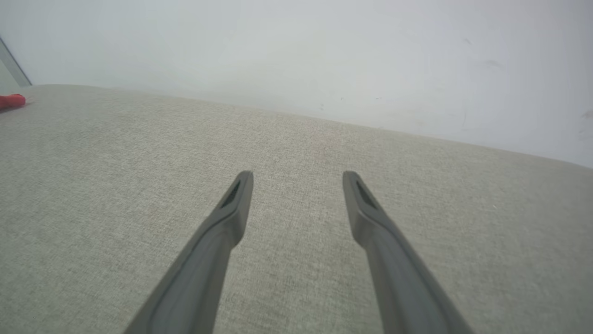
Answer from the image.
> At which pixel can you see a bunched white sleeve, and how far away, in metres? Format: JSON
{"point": null, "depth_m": null}
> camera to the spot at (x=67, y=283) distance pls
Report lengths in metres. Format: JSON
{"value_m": 0.139}
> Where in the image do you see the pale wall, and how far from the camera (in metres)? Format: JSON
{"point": [324, 47], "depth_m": 0.411}
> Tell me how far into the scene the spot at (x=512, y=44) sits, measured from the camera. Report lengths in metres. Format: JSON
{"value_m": 0.335}
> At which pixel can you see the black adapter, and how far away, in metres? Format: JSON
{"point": null, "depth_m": null}
